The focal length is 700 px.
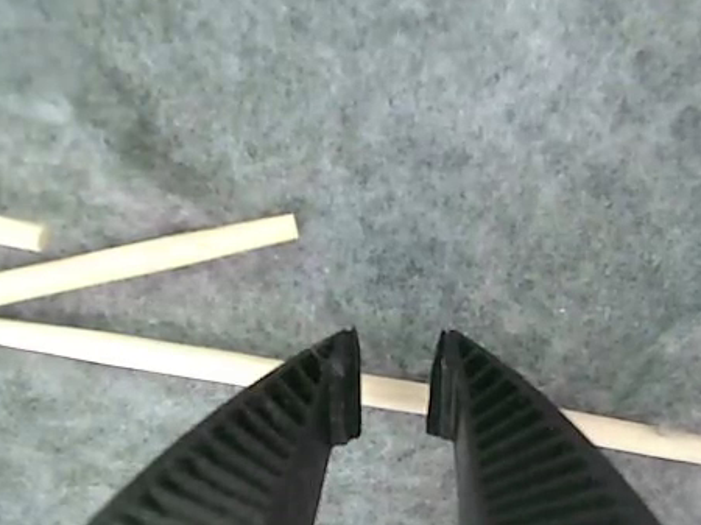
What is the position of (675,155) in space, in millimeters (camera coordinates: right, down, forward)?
(59, -20, 124)

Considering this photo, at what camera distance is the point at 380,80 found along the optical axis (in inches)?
4.80

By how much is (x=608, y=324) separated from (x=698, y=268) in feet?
0.066

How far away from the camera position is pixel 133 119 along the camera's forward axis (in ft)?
0.409

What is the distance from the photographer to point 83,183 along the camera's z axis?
0.419 ft

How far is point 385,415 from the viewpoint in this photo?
0.140 meters

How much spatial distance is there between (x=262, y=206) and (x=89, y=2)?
4.3 cm

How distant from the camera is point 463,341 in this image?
4.96 inches

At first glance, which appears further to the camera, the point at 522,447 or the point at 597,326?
the point at 597,326

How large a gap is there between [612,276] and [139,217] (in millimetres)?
88

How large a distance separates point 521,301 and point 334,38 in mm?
59

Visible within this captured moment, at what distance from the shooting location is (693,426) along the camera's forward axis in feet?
0.451

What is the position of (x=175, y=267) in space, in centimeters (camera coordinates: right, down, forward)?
(-3.2, 0.1, 13.2)

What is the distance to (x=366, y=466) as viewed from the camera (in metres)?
0.143

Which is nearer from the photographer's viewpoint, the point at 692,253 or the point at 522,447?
the point at 522,447

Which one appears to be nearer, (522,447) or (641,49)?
(522,447)

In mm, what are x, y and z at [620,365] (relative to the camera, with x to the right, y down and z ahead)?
(53, 20, 135)

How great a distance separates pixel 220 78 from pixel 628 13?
71 millimetres

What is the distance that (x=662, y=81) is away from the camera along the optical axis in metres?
0.120

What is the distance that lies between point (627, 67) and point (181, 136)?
0.260 ft

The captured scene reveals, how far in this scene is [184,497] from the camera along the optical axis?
87 millimetres
